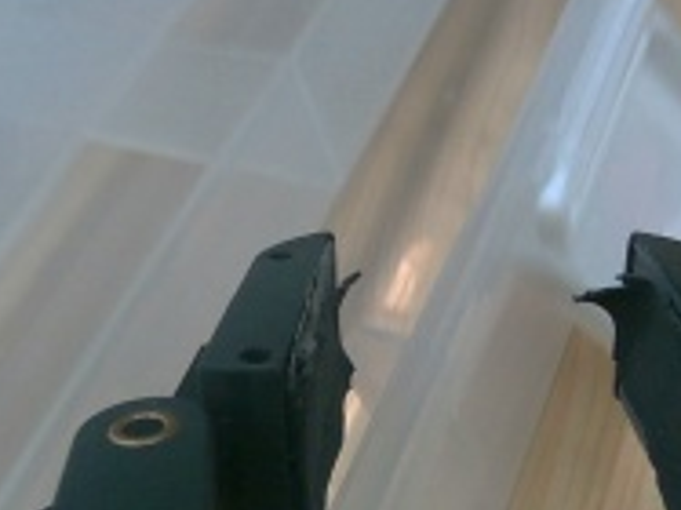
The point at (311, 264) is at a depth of 0.10 m.
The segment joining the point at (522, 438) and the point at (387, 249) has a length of 0.07 m.
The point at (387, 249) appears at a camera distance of 0.23 m.
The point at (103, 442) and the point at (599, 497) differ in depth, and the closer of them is the point at (103, 442).
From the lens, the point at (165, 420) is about 0.07 m away.
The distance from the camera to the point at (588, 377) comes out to 0.21 m.
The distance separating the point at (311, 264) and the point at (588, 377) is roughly 0.14 m.
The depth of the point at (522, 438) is 0.20 m.
